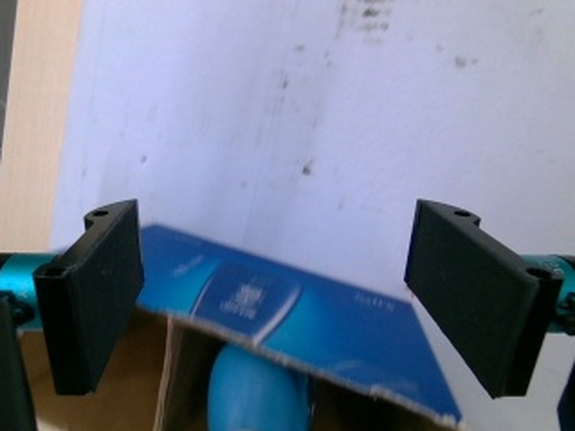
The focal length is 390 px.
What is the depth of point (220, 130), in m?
0.354
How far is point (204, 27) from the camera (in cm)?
34.5
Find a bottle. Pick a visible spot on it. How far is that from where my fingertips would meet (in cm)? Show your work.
Where the fingertips would meet: at (275, 242), depth ≈ 11.4 cm
Bottle: at (256, 386), depth ≈ 20.8 cm
Ahead = object depth − fingertip depth = 20.8 − 11.4 = 9.4 cm
Right of the fingertips ≈ -0.2 cm
Down from the fingertips ≈ 8.3 cm
Distance = √(ahead² + right² + down²) = √(9.4² + (-0.2)² + 8.3²) = 12.5 cm
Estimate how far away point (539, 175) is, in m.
0.298
